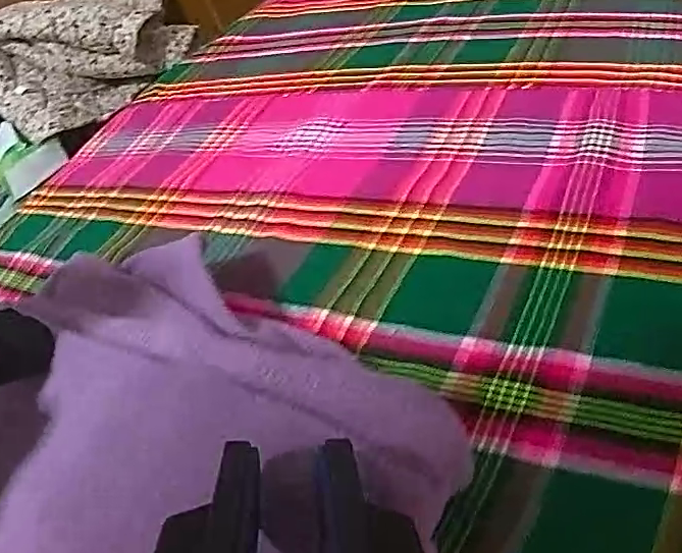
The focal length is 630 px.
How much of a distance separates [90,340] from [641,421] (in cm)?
17.1

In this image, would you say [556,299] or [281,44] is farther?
[281,44]

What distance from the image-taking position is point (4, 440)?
0.559 ft

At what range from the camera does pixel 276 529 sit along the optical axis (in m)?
0.125

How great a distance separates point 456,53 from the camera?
0.368m

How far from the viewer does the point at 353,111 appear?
1.140 feet

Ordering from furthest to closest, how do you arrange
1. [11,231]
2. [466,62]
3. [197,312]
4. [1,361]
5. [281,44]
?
[281,44]
[11,231]
[466,62]
[197,312]
[1,361]

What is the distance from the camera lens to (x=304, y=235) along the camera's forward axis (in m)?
0.277

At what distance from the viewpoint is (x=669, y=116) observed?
0.256m

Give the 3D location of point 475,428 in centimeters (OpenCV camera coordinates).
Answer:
(4.0, 4.5, 18.0)

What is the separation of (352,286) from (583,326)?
3.55 inches

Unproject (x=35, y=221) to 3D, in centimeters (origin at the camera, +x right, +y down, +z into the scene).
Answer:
(-20.9, -3.9, 39.3)

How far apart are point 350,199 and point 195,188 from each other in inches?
4.11

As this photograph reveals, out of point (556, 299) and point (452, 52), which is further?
point (452, 52)

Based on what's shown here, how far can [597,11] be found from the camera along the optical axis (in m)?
0.358

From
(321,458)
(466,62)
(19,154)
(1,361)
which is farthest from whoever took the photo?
(19,154)

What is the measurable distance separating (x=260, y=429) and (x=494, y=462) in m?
0.070

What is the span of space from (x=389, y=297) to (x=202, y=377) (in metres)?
0.090

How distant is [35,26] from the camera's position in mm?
820

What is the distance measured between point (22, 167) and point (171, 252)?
2.158 feet

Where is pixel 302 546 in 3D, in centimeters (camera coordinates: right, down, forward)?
(-0.7, 5.7, 12.3)

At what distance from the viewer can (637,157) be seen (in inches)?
9.66

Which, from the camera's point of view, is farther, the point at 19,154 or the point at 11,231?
the point at 19,154
